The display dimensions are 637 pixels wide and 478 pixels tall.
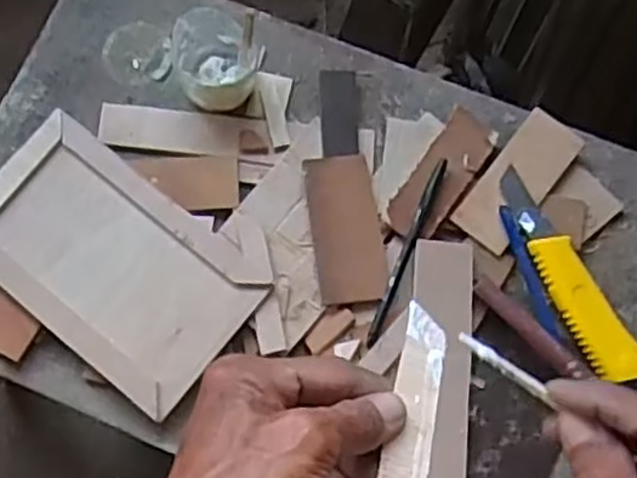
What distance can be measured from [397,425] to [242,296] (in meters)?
0.254

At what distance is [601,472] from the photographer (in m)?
0.323

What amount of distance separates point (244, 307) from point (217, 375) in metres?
0.248

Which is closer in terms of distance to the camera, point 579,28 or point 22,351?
point 22,351

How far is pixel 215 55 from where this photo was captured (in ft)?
2.102

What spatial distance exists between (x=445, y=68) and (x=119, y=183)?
0.737 meters

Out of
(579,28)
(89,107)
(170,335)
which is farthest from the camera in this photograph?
(579,28)

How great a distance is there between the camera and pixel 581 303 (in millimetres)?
579

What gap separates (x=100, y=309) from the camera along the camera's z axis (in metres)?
0.578

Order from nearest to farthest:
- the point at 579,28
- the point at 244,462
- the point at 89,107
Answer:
the point at 244,462 → the point at 89,107 → the point at 579,28

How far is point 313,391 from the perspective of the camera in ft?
1.118

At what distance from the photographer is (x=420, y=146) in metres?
0.612

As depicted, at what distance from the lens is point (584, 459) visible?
1.084 ft

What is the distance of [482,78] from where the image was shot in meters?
1.180

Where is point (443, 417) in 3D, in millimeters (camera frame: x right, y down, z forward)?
(88, 126, 569)

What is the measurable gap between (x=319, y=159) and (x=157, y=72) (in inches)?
6.18

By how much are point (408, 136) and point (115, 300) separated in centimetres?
25.1

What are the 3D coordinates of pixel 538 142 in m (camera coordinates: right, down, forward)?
(0.165, -0.073, 0.613)

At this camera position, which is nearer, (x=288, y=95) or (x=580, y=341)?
(x=580, y=341)

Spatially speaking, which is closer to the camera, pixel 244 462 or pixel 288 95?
pixel 244 462

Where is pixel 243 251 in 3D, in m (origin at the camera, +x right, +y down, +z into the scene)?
(-0.055, 0.009, 0.589)

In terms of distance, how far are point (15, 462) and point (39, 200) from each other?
67.3cm

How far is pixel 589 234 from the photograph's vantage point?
1.984 ft
